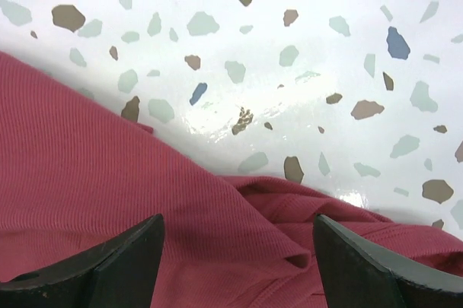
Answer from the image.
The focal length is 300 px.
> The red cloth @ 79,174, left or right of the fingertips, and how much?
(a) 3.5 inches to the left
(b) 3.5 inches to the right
(a)
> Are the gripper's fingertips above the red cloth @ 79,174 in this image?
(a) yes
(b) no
(b)
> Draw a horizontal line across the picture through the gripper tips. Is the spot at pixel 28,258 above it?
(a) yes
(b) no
(b)
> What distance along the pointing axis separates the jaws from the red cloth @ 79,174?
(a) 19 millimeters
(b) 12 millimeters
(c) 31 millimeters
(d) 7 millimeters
(c)
